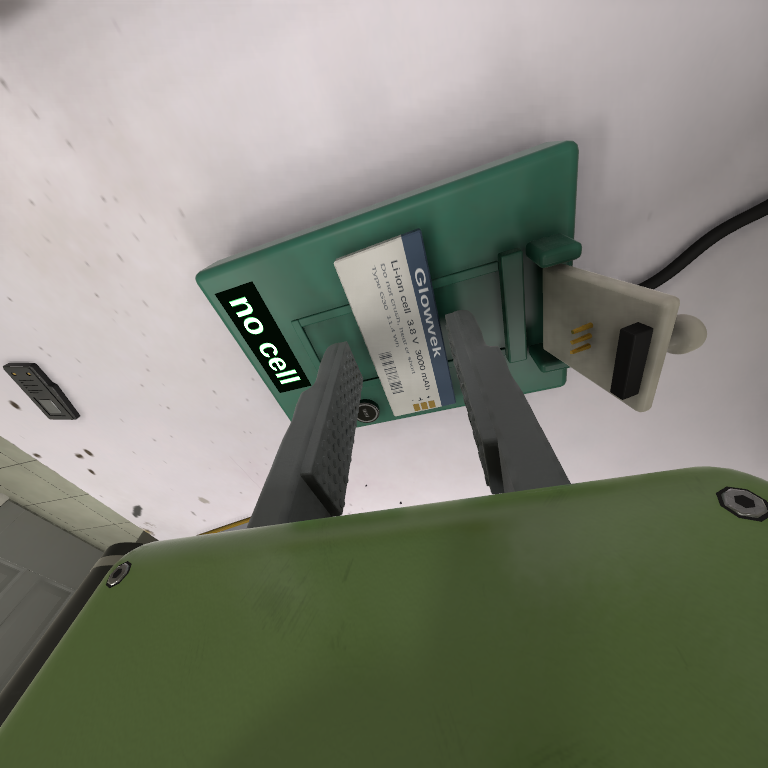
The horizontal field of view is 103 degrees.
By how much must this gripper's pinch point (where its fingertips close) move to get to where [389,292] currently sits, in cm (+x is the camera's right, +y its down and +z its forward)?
(-0.6, -1.6, -1.7)

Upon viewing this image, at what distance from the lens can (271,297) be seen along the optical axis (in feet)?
0.452

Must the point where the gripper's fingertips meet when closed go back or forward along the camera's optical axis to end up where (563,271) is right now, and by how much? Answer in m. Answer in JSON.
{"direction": "back", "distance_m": 0.037}

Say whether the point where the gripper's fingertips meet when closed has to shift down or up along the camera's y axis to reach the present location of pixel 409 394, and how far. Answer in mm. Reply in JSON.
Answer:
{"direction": "down", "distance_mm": 28}

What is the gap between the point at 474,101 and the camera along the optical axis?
11.8 cm

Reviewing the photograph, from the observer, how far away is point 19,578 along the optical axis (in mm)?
1721

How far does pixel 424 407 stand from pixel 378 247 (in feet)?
0.279

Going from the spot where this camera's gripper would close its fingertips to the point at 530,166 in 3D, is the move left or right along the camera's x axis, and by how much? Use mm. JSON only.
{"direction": "right", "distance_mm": 43}

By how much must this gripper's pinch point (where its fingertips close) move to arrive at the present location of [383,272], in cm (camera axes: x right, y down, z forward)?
(-0.8, -2.3, -2.2)

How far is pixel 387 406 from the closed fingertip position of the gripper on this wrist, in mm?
47

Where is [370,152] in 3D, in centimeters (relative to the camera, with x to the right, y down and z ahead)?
(-0.6, -9.8, 12.9)

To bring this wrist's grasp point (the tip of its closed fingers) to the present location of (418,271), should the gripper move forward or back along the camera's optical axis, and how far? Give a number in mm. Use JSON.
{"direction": "back", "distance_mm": 22}

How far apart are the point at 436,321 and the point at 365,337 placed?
3.3 centimetres

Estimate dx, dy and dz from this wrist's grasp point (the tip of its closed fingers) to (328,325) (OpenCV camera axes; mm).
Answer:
(-35, -6, 1)

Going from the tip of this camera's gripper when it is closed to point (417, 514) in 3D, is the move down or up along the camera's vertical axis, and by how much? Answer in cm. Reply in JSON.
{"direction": "down", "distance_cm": 4.3}

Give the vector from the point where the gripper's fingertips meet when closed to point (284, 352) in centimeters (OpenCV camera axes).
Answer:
(-5.9, 0.6, 1.1)

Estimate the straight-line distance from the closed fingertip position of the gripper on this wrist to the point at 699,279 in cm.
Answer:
15.6

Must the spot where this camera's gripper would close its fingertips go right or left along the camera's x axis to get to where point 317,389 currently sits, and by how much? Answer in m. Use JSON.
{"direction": "left", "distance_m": 0.031}

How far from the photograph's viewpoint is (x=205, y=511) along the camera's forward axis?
1.019ft

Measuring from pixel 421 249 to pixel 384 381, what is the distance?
0.215 feet
